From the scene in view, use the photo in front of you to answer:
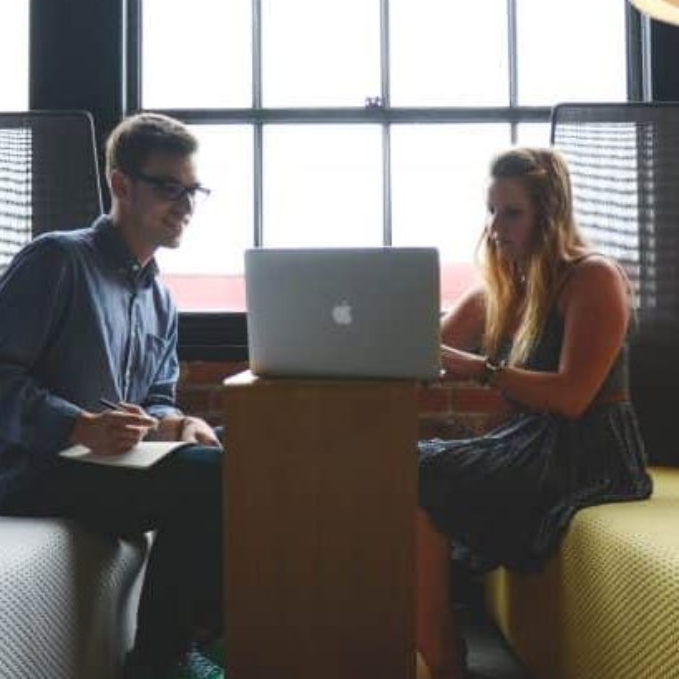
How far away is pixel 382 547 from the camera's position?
1969 millimetres

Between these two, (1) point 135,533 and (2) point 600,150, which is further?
(2) point 600,150

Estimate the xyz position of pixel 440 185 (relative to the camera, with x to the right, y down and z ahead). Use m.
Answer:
(0.30, -0.45, 3.14)

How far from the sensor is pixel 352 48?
315cm

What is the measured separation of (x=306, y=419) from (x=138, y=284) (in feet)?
1.94

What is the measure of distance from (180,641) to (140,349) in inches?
24.8

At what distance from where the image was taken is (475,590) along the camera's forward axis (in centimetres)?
295

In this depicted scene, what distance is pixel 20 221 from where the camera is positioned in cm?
275

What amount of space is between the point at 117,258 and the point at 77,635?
802 mm

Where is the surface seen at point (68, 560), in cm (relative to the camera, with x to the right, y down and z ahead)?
(-46, 37, 183)

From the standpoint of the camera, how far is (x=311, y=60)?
124 inches

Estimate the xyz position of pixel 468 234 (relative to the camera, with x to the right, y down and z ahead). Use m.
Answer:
(0.38, -0.31, 3.13)

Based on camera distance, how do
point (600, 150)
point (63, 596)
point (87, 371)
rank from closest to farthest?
point (63, 596)
point (87, 371)
point (600, 150)

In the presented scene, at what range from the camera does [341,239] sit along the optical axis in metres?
3.15

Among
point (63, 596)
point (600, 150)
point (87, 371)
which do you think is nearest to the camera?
point (63, 596)

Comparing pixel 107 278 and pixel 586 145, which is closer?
pixel 107 278

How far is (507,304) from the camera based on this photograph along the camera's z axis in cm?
247

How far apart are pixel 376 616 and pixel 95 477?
23.3 inches

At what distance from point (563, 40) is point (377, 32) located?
0.55 metres

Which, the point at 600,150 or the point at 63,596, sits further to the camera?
the point at 600,150

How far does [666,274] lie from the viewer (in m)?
2.76

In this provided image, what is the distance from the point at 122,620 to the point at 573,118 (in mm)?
1686

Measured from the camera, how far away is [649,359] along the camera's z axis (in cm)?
274
